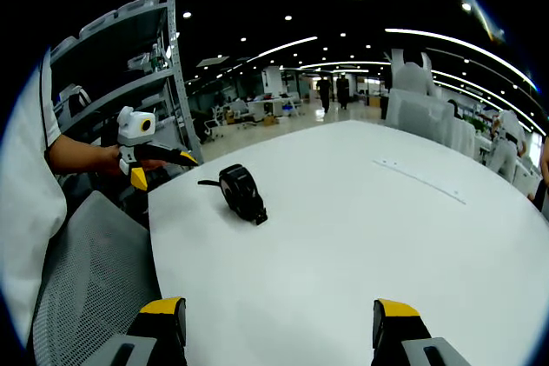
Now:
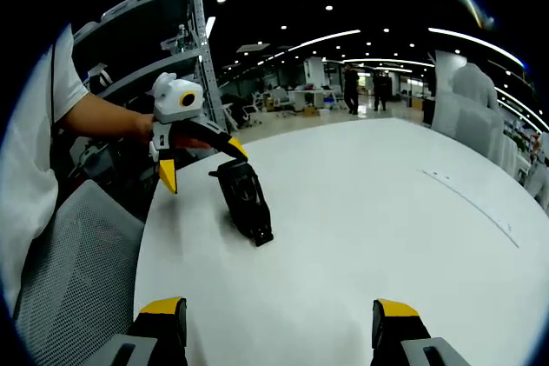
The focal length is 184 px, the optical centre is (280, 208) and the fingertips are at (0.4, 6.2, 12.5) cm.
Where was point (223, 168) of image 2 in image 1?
[224, 172]
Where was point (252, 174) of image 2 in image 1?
[248, 174]
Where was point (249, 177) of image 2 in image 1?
[248, 175]
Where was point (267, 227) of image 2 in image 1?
[262, 210]
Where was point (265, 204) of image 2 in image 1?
[259, 196]
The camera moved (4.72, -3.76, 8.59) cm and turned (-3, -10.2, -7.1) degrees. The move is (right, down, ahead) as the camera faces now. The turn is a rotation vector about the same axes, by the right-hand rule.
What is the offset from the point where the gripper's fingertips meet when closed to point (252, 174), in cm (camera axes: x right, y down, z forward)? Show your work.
Same point in image 1: (248, 174)
Lens distortion: small
With the camera's turn undone = (248, 174) rotated by (3, 10.2, 7.1) degrees = (286, 163)
Shift in x = 286 − 252 = 34 px
Pixels from centre = 286 − 280 = 6 px
Depth = (focal length × move right − pixels from centre × move ahead) / shift = (184 × 4.72 − 6 × 8.59) / 34 = (868.48 − 51.54) / 34 = 816.94 / 34 = 24.0 cm
Right of the camera ≈ -3.7 cm
Down from the camera ≈ -4.6 cm
Offset = (right, down, depth) − fingertips = (-3.7, -4.6, 24.0) − (0.4, 6.2, 12.5) = (-4.1, -10.8, 11.5) cm
Between the fingers? no
